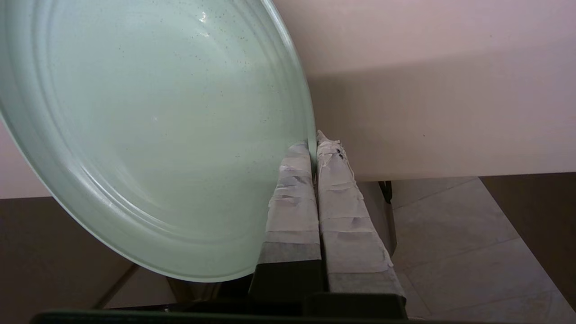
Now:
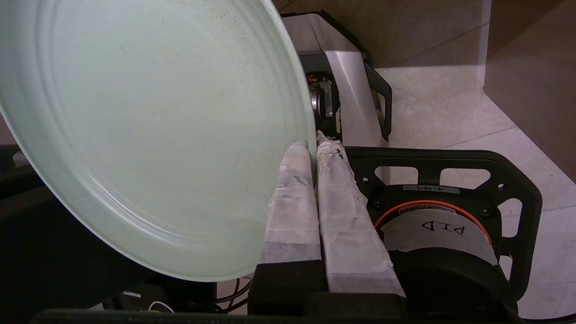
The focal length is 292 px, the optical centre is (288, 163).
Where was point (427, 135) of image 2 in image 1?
[419, 186]
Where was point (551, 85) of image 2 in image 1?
[512, 184]
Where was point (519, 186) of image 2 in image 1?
out of view
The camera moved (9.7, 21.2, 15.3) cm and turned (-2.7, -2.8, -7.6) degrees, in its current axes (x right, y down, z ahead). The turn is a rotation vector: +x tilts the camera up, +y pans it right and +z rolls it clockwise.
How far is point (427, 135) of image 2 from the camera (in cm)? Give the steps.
Same point in image 1: (419, 186)
Lens distortion: small
Corrected for the turn = (419, 186) rotated by (2.7, 2.8, 7.6) degrees = (433, 191)
Parallax in y = 191 - 135 = 56 px
Pixels from centre = 191 - 163 = 28 px
Depth = (focal length * move down - pixels from centre * move ahead) / parallax = (292 * 21.2 - 28 * 15.3) / 56 = (6190.4 - 428.4) / 56 = 5762 / 56 = 102.9 cm
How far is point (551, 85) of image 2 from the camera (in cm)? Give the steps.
Same point in image 1: (512, 184)
Lens distortion: small
Corrected for the turn = (512, 184) rotated by (2.7, 2.8, 7.6) degrees = (530, 202)
Parallax in y = 202 - 85 = 117 px
Pixels from centre = 202 - 163 = 39 px
Depth = (focal length * move down - pixels from centre * move ahead) / parallax = (292 * 21.2 - 39 * 15.3) / 117 = (6190.4 - 596.7) / 117 = 5593.7 / 117 = 47.8 cm
